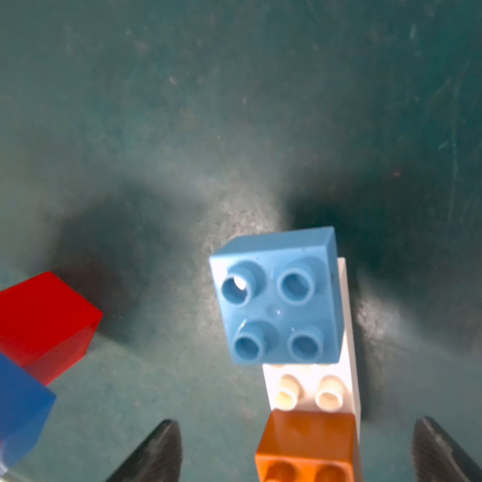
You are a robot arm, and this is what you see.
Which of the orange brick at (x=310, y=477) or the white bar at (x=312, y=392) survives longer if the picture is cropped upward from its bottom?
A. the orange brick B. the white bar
B

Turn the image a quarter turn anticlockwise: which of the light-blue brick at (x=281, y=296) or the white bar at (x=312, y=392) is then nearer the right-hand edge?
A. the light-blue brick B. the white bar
B

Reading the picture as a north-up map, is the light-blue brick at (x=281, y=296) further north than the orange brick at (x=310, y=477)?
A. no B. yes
B

